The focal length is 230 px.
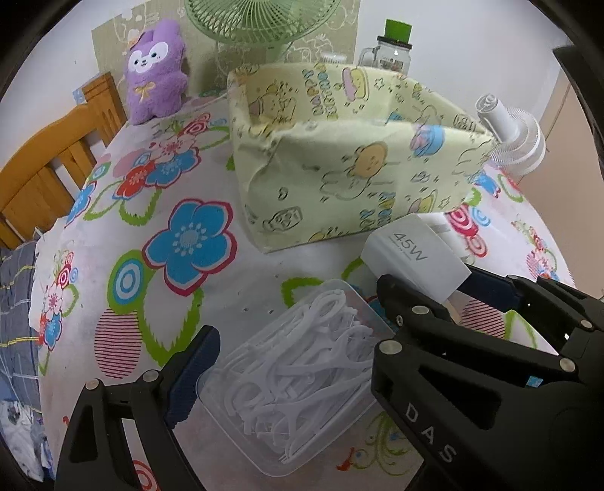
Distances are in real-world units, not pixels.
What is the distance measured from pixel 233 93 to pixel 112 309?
184mm

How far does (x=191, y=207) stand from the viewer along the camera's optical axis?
7.49 inches

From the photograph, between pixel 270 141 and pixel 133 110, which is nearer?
pixel 270 141

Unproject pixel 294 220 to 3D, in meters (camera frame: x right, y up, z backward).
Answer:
(-0.006, 0.026, -0.139)

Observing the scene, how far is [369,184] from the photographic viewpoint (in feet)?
0.414

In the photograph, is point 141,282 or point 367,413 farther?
point 141,282

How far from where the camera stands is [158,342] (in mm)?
130

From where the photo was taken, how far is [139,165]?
23.1 centimetres

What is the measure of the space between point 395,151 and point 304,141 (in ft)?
0.167

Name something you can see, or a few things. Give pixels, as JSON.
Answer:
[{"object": "green fan", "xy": [261, 22]}, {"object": "purple plush toy", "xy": [154, 71]}, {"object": "wooden chair", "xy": [46, 168]}]

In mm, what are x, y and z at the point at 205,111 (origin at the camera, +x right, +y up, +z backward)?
(-169, 258, -305)

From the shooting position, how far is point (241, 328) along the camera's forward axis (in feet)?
0.460

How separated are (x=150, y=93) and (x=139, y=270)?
0.360 metres

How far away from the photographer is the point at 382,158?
0.107 metres

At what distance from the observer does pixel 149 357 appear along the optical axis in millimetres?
124

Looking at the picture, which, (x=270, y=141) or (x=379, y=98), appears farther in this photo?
(x=379, y=98)

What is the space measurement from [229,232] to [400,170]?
5.21 inches

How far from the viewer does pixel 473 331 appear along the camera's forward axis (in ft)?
0.204
